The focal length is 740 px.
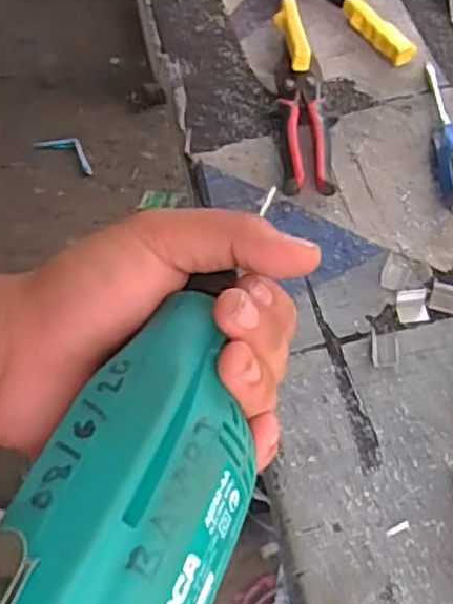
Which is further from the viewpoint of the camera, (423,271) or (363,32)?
(363,32)

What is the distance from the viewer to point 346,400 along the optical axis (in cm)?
54.7

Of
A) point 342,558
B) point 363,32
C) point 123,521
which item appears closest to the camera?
point 123,521

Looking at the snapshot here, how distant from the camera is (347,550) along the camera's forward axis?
0.49 m

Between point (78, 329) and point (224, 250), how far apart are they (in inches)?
2.27

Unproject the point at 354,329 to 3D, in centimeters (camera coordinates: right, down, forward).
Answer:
(10.1, 2.1, 57.6)

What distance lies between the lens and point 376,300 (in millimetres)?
585

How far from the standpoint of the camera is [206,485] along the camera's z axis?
22.6 centimetres

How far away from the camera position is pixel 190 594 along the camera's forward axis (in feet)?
0.71

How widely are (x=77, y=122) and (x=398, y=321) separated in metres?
1.44

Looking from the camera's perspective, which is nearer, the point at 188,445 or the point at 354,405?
the point at 188,445

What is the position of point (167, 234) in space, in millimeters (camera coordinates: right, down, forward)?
(-21, -25, 270)

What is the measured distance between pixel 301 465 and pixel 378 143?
1.058ft

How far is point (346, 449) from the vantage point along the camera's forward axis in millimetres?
529

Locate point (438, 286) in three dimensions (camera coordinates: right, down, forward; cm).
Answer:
(17.3, -1.3, 58.8)

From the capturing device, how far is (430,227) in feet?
2.04

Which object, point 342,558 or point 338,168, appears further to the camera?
point 338,168

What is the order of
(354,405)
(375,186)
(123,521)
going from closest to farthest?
1. (123,521)
2. (354,405)
3. (375,186)

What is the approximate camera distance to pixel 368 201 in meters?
0.64

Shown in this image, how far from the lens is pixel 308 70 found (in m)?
0.70

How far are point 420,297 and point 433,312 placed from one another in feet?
0.05

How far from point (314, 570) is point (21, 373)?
0.29 m

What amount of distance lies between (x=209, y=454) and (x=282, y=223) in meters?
0.42
